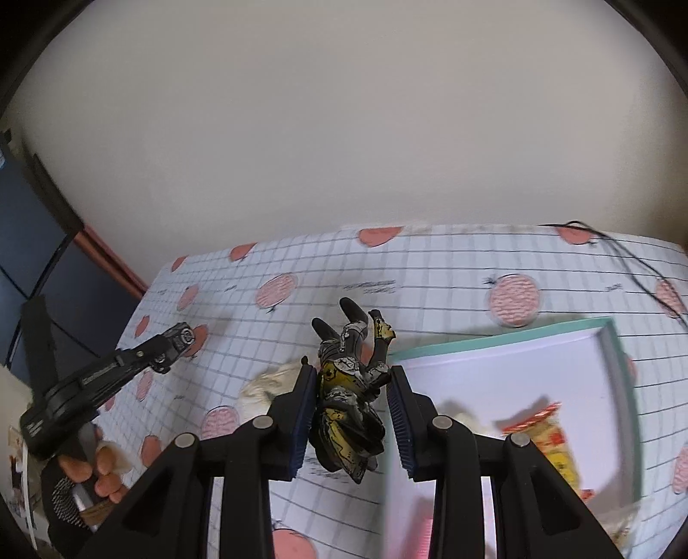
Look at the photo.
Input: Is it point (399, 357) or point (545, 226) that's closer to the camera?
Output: point (399, 357)
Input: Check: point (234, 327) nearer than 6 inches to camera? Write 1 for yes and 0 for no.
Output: 0
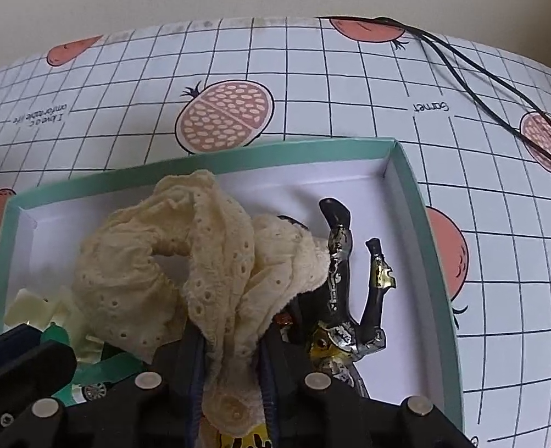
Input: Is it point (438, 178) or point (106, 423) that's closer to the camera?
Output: point (106, 423)
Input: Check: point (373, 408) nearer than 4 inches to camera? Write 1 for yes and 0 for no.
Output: 1
